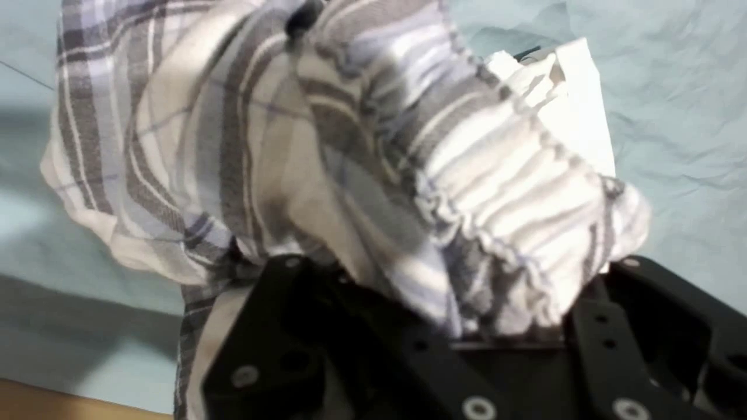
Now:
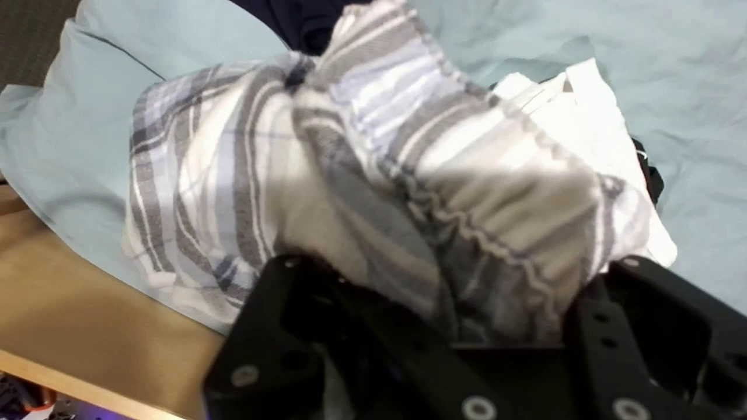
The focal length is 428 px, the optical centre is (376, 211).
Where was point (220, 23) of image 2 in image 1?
out of view
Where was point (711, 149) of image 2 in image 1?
[651, 128]
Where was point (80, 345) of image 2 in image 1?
out of view
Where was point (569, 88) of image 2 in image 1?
[562, 76]
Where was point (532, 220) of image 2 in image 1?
moved
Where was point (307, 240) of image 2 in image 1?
moved
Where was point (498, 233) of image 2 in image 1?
moved
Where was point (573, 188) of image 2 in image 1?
moved
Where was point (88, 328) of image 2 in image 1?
out of view
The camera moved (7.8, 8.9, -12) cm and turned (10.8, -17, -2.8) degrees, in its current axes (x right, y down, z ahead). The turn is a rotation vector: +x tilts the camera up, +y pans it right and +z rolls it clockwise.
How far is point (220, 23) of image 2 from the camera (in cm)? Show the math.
Same point in image 1: out of view, so can't triangulate
Depth ≈ 46.9 cm
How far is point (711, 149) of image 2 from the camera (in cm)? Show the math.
Same point in image 1: (651, 128)
Lens distortion: small
Corrected for the turn = (651, 128) rotated by (-10.8, 17, 2.8) degrees = (875, 219)
Disparity in x = 875 − 711 = 164 px
Pixels from centre = 875 − 376 = 499 px
Depth = (focal length × move right − pixels from centre × move ahead) / disparity = (428 × 7.8 − 499 × (-12)) / 164 = (3338.4 − (-5988)) / 164 = 9326.4 / 164 = 56.9 cm
